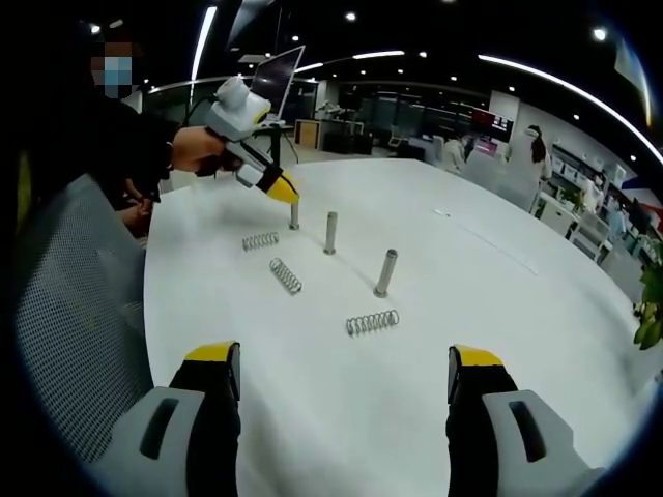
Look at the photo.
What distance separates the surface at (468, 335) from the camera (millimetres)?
203 millimetres.
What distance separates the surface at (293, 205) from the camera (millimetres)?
316 millimetres.
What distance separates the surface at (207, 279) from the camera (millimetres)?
233 millimetres.
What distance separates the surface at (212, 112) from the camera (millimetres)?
198 millimetres.
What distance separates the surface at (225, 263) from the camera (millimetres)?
259 millimetres.
